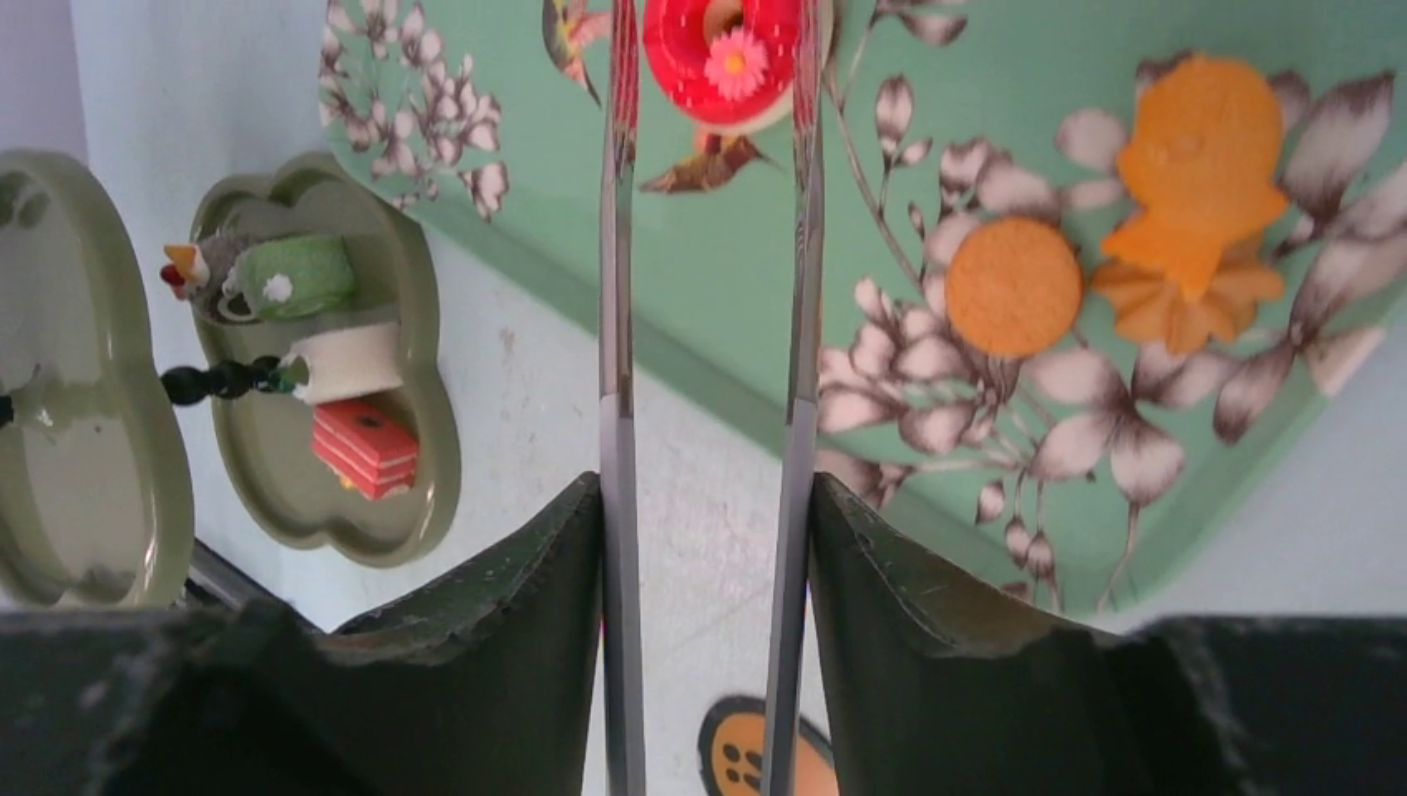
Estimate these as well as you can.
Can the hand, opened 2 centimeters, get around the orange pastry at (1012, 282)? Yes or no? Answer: no
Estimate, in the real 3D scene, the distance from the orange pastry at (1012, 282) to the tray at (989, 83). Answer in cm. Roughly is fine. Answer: 6 centimeters
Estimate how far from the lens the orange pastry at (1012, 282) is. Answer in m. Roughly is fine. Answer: 0.23 meters
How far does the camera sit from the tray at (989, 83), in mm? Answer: 224 millimeters
